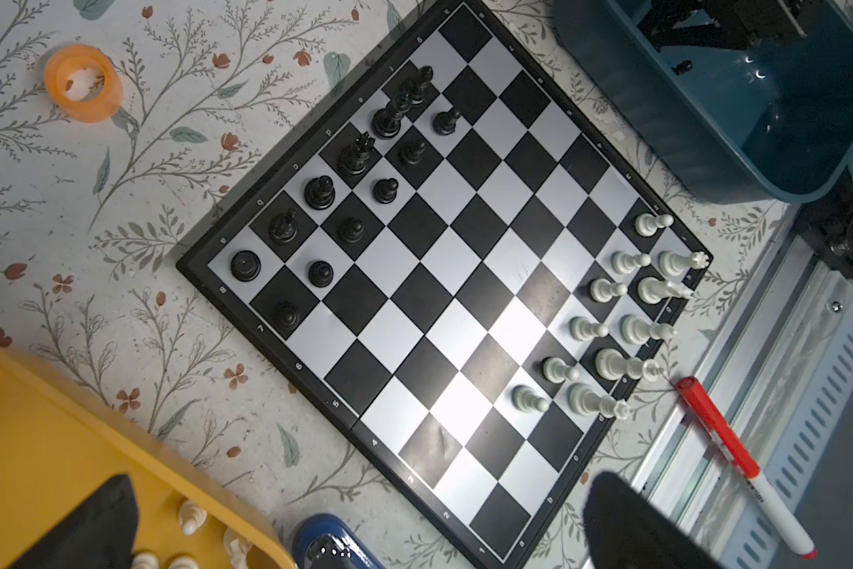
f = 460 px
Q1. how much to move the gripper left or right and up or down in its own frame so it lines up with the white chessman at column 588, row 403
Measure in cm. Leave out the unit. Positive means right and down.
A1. [15.5, 14.2]

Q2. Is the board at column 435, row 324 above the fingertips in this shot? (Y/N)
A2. Y

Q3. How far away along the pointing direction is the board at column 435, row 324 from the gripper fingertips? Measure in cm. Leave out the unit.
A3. 18.5

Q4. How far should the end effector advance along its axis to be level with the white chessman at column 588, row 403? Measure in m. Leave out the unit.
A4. 0.164

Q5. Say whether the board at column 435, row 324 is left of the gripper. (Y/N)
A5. N

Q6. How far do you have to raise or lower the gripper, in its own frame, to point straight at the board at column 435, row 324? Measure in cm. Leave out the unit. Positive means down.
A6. 9.6

